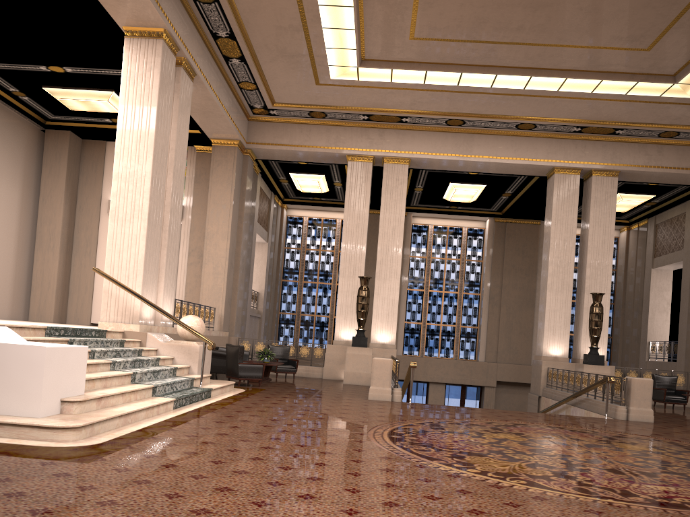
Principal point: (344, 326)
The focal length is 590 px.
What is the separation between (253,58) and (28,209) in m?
7.86

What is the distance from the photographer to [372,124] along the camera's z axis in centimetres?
1660

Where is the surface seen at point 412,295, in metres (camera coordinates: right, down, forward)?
(2.71, -1.27, 23.97)

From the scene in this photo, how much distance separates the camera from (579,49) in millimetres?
12224

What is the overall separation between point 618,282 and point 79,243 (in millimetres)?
19486

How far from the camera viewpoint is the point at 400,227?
657 inches

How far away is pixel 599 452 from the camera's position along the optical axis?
6.97m

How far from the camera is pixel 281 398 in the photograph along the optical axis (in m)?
10.4

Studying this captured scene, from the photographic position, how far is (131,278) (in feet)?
34.3

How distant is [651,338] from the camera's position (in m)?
20.9

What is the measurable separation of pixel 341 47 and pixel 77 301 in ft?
33.6

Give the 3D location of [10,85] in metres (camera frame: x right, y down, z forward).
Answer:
(-7.88, -5.69, 13.98)

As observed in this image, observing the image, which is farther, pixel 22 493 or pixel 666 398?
pixel 666 398

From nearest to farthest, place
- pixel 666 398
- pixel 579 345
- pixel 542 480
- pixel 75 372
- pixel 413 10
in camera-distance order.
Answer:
pixel 542 480 → pixel 75 372 → pixel 413 10 → pixel 666 398 → pixel 579 345

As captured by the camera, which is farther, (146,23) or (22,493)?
(146,23)

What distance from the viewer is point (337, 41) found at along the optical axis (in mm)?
12391

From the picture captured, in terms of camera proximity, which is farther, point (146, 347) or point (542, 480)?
point (146, 347)

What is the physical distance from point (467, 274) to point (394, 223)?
804 centimetres

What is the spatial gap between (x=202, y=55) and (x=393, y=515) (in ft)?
37.9

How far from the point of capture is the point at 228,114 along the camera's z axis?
14.7 m

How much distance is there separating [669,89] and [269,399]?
11.4 meters

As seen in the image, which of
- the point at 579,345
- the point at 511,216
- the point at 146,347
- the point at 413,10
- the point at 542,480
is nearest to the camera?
the point at 542,480

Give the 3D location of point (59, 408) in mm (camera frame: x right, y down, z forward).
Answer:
(-2796, 808, 5817)
